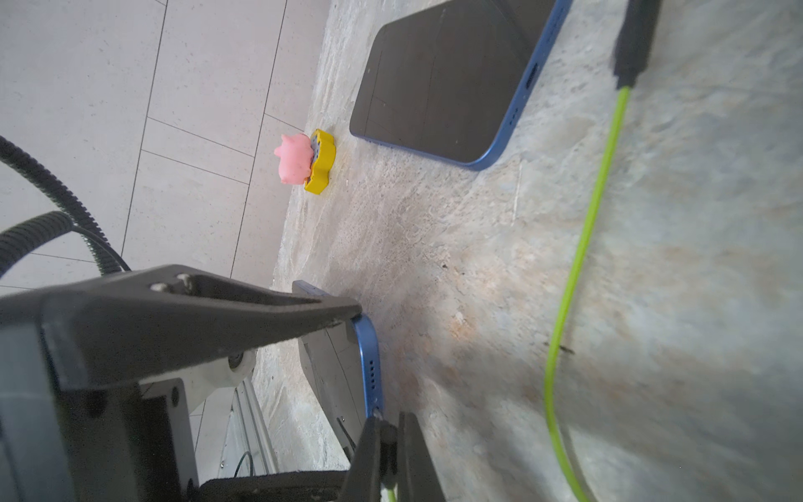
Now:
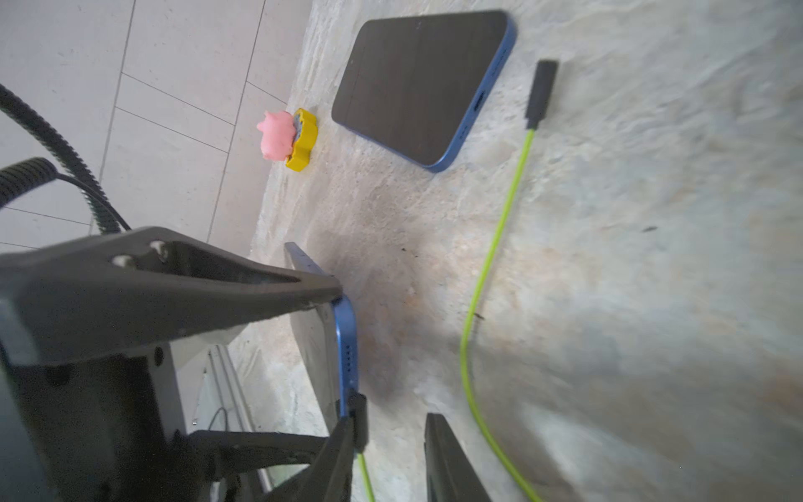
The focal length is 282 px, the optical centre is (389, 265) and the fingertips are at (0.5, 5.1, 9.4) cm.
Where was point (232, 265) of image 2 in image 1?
[253, 293]
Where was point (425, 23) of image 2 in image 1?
[451, 9]
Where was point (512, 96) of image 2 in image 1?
[578, 61]
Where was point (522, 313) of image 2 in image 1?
[638, 343]
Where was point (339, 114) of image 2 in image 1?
[357, 128]
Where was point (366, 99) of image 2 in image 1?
[388, 104]
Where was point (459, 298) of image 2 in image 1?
[529, 324]
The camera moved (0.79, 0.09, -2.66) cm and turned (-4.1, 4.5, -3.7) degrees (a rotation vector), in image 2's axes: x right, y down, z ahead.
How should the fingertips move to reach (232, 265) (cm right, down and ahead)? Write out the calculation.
Same point in image 1: (253, 293)
Lens distortion: small
Corrected for the turn = (253, 293) rotated by (4.1, -4.5, 3.7) degrees = (224, 264)
Disparity in x = 224 − 232 = -8 px, too small to triangulate
Depth by eye ≈ 11.1 cm
Right of the camera = (x − centre x) × depth ÷ focal length = (232 − 389) × 11.1 ÷ 282 = -6.2 cm
Down from the camera = (y − centre y) × depth ÷ focal length = (265 − 265) × 11.1 ÷ 282 = 0.0 cm
From the fingertips = (right, down, depth) − fingertips = (-6.2, 0.0, 11.1) − (0.5, 5.1, 9.4) = (-6.7, -5.1, 1.7) cm
If I closed now, would that point be between the fingertips? no
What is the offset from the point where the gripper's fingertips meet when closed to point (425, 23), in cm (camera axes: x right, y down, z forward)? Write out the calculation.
Same point in image 1: (451, 9)
Lens distortion: small
Corrected for the turn = (451, 9) rotated by (4.1, -4.5, 3.7) degrees = (449, -21)
Disparity in y = -21 − 23 = -44 px
Pixels from centre = -21 − 265 = -286 px
Depth = (focal length × move down − pixels from centre × move ahead) ÷ disparity = (282 × 0.09 − (-286) × (-2.66)) ÷ (-44) = (25.38 − 760.76) ÷ (-44) = -735.38 ÷ (-44) = 16.7 cm
Right of the camera ≈ 2.2 cm
Down from the camera ≈ -13.4 cm
From the fingertips = (right, down, depth) − fingertips = (2.2, -13.4, 16.7) − (0.5, 5.1, 9.4) = (1.7, -18.5, 7.3) cm
If I closed now, would that point be between the fingertips? no
